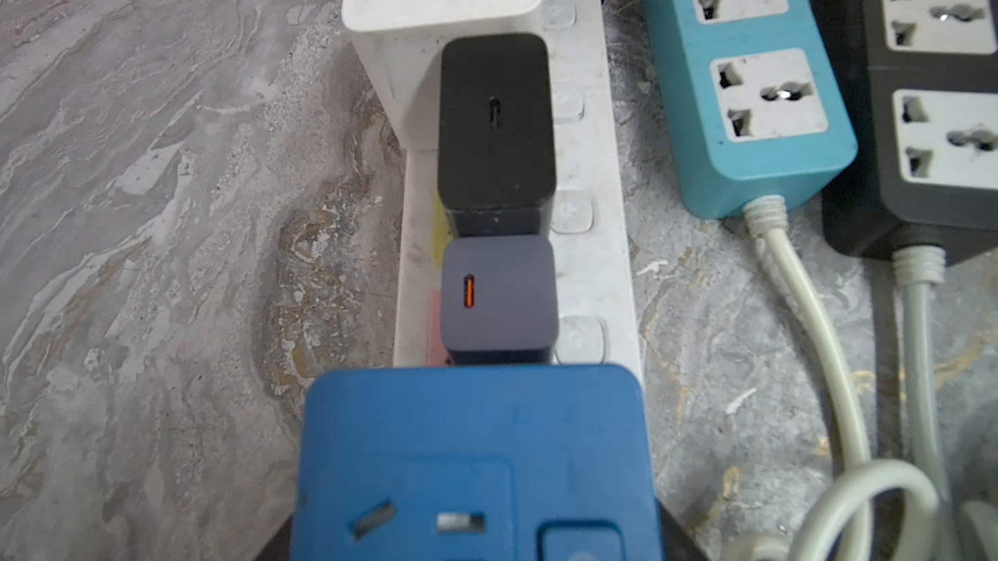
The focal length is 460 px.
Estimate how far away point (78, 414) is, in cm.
19.8
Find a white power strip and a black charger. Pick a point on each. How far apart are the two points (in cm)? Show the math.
White power strip: pixel (591, 241), depth ~ 14.2 cm
Black charger: pixel (496, 179), depth ~ 11.1 cm
Offset across the image ~ 3.3 cm
Depth offset = 14.2 - 11.1 = 3.1 cm
Straight-line distance = sqrt(offset across the image**2 + depth offset**2) = sqrt(3.3**2 + 3.1**2) = 4.5 cm
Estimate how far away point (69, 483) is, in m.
0.190
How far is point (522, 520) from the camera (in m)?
0.075
